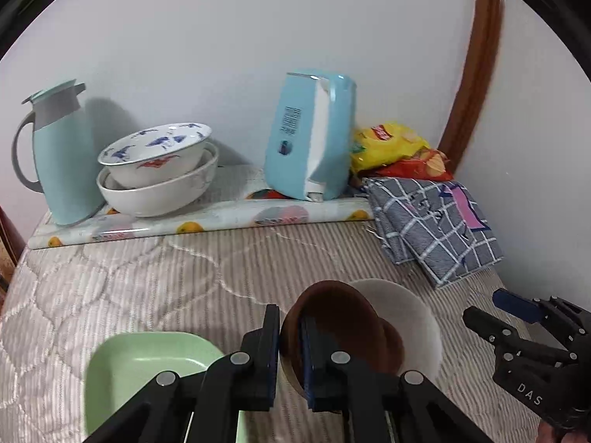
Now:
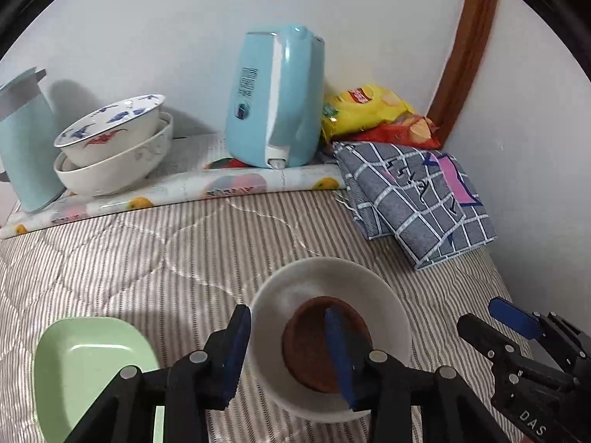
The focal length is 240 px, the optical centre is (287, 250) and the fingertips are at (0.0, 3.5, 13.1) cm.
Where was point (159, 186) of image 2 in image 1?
[209, 213]
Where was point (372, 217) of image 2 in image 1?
[399, 245]
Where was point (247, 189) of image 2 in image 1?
[292, 220]
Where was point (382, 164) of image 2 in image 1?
[406, 198]
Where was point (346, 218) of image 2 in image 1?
[376, 246]
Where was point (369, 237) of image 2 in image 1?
[396, 262]
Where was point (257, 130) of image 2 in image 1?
[298, 165]
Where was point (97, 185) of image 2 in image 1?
[147, 207]
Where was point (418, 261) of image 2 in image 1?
[439, 281]
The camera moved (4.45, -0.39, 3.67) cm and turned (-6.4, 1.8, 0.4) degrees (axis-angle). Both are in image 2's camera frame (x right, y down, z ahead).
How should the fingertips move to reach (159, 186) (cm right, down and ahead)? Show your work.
Same point in image 1: (209, 213)
Lens distortion: too large to triangulate
Depth ≈ 26.1 cm
Right of the camera ≈ -16.0 cm
Down from the camera ≈ -8.1 cm
Offset = (right, down, depth) - fingertips = (-16.0, -8.1, 26.1) - (0.0, 3.5, 13.1) = (-16.0, -11.6, 13.0) cm
Between the fingers? no
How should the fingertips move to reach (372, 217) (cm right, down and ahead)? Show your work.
Same point in image 1: (399, 245)
Lens distortion: too large to triangulate
Depth ≈ 27.9 cm
Right of the camera ≈ 10.4 cm
Down from the camera ≈ -4.1 cm
Offset = (right, down, depth) - fingertips = (10.4, -4.1, 27.9) - (0.0, 3.5, 13.1) = (10.4, -7.6, 14.8) cm
Between the fingers? no
